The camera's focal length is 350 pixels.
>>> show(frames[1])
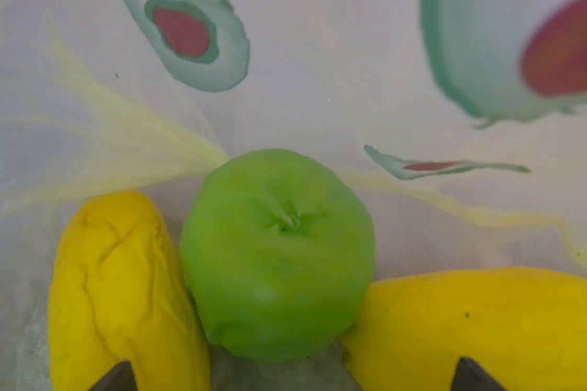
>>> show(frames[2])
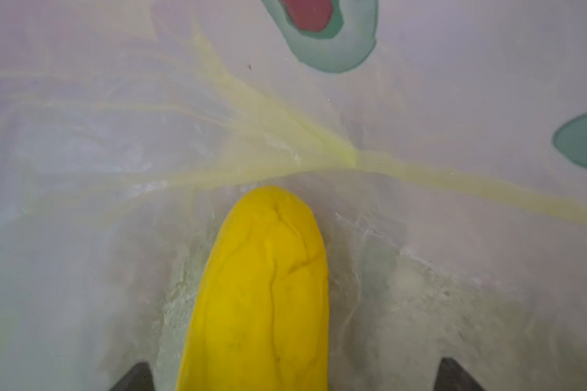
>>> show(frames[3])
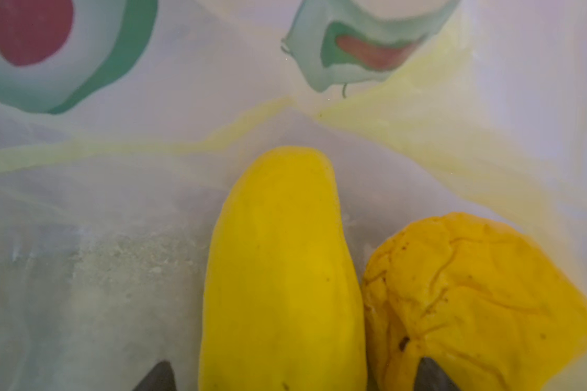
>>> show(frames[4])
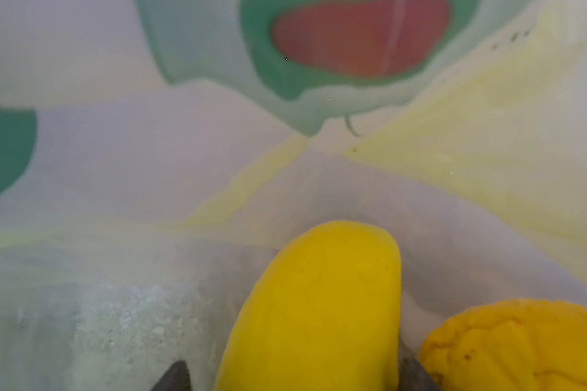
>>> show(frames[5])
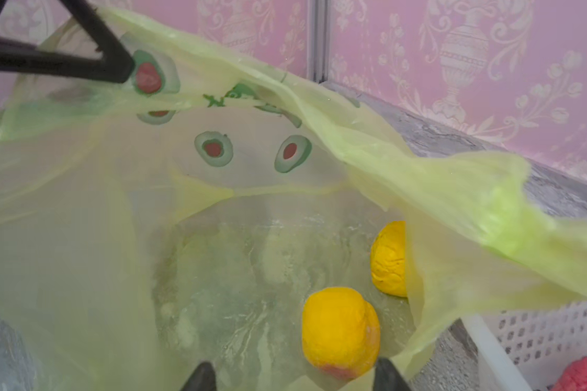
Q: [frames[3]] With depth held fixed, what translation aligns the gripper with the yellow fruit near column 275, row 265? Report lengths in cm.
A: 0.4cm left, then 1.6cm up
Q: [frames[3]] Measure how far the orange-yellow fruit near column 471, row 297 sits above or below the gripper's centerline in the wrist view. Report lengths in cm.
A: 0.6cm up
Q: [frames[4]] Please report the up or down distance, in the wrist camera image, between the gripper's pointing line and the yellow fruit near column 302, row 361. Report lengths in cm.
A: 1.0cm up
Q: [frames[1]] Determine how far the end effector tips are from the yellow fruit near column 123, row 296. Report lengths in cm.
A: 6.6cm
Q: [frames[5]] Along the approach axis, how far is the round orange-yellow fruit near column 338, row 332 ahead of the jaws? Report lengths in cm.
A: 12.9cm
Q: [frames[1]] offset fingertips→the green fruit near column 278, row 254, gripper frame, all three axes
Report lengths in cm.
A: 0.3cm left, then 1.4cm up, then 3.2cm forward
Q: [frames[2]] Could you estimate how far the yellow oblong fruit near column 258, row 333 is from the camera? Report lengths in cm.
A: 10.9cm
